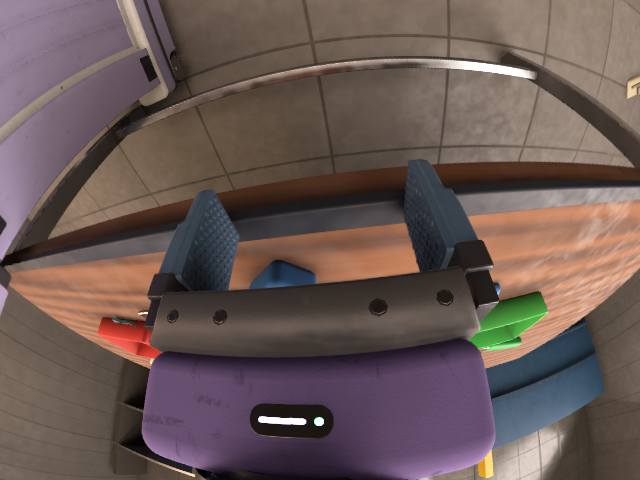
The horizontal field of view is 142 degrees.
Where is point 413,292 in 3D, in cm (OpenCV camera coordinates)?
(2.4, 1.4, 6.3)

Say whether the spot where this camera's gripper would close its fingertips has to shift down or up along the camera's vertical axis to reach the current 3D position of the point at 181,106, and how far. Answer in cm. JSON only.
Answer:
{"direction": "up", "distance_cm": 35.3}

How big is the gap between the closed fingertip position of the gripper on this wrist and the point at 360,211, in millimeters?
27

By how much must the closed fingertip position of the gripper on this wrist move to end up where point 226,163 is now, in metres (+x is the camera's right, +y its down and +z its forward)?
(-0.382, -0.295, 0.858)

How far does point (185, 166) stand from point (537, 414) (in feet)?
9.26

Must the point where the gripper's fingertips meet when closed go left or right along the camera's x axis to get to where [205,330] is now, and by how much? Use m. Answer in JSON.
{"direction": "left", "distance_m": 0.028}

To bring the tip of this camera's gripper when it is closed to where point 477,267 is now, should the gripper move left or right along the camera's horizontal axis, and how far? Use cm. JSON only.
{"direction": "right", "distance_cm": 5.2}

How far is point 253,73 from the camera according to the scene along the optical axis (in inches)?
27.90

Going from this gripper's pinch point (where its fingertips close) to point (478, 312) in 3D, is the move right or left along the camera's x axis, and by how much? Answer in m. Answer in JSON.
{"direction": "right", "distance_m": 0.053}

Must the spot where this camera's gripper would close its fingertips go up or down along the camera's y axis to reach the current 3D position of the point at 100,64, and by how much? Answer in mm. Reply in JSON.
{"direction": "up", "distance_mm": 361}

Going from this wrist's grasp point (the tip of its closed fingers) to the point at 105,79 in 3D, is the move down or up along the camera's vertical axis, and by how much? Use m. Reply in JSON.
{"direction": "up", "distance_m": 0.317}

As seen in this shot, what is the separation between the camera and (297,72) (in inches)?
21.42

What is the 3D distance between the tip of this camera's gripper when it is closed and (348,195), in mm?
23

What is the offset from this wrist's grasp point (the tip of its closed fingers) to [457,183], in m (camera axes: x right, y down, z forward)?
(0.092, -0.017, 0.018)

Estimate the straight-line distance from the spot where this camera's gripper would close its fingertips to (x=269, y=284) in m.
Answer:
0.07

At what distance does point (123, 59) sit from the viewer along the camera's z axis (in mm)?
370

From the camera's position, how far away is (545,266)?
0.675 ft

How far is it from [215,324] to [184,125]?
102.1 cm

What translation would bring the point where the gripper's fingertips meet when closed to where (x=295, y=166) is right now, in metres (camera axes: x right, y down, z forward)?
(-0.095, -0.278, 0.886)

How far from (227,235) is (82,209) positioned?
1740 mm
